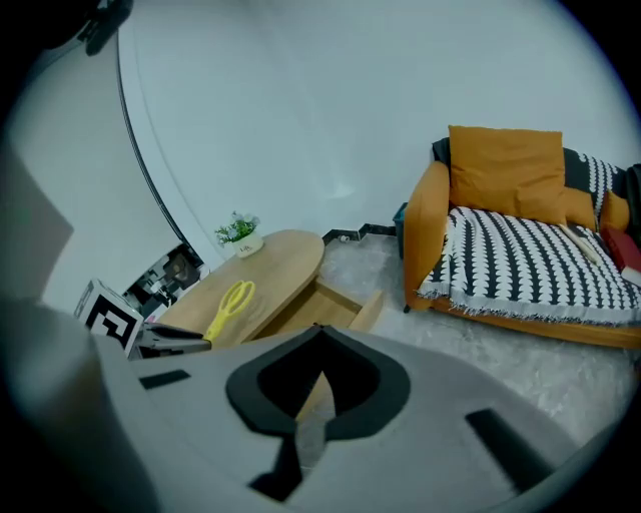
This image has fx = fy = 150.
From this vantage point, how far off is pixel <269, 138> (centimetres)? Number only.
82.5

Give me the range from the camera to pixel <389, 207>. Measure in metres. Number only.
1.018

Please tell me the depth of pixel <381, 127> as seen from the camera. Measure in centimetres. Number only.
70.9

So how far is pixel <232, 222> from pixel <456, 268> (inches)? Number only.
29.1

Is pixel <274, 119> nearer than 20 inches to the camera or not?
no

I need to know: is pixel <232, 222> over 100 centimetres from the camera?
no

